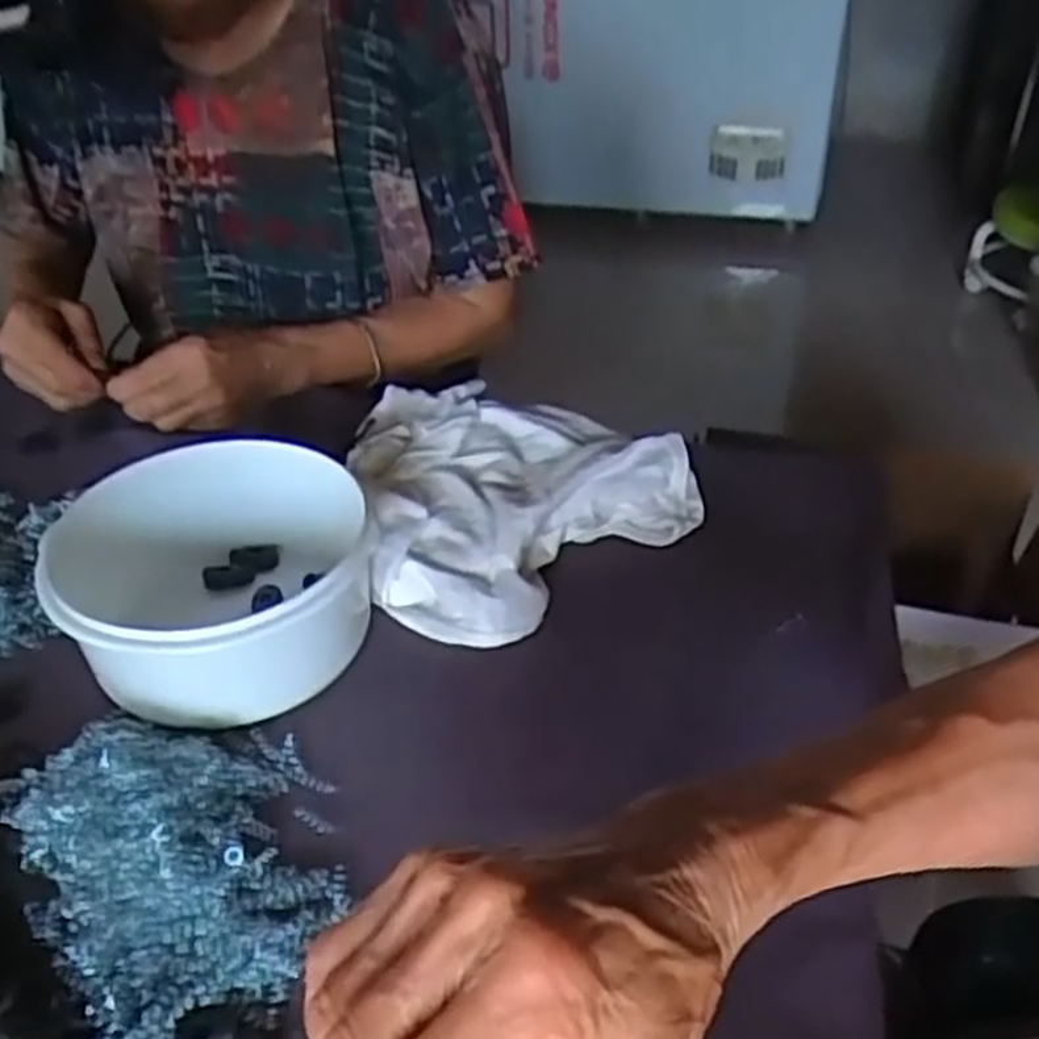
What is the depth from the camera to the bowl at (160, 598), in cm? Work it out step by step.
Opposite edges: (35, 583), (369, 583)
True size across the line of sight ≈ 17.6 cm
Size in pixels = 369 − 35 = 334 px
Focal length ≈ 1000 px
Distance from the camera = focal length × true size ÷ size in pixels = 1000 × 17.6 ÷ 334 = 52.7 cm
